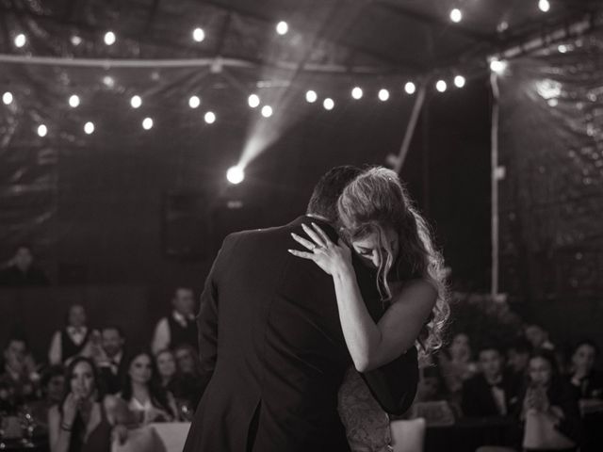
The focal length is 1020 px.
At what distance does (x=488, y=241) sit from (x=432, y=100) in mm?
1493

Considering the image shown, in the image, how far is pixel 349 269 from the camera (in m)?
2.38

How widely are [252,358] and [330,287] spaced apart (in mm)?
251

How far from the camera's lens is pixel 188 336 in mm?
8539

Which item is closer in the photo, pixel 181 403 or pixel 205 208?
pixel 181 403

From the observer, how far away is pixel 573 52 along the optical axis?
28.1ft

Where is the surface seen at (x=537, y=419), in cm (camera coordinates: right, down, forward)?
(133, 109, 577)

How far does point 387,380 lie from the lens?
2412 millimetres

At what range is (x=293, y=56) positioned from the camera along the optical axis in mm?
9391

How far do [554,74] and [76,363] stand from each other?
16.3 ft

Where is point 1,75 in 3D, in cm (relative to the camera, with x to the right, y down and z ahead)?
(-252, -126, 859)

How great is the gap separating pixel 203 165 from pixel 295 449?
750cm

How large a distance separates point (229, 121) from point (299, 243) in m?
7.17

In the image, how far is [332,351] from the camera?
240 centimetres

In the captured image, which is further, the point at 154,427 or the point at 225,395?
the point at 154,427

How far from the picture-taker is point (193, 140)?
9570mm

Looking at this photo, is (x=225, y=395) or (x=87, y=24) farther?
(x=87, y=24)

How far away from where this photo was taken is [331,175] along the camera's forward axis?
2545 mm

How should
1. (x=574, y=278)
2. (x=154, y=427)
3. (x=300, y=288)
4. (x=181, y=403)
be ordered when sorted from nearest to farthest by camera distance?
1. (x=300, y=288)
2. (x=154, y=427)
3. (x=181, y=403)
4. (x=574, y=278)

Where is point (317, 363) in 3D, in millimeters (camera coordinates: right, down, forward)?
(39, 323, 2396)

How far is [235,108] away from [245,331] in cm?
708

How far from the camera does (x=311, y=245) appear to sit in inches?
95.5

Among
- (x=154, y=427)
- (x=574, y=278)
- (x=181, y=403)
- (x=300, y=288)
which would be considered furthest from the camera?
(x=574, y=278)
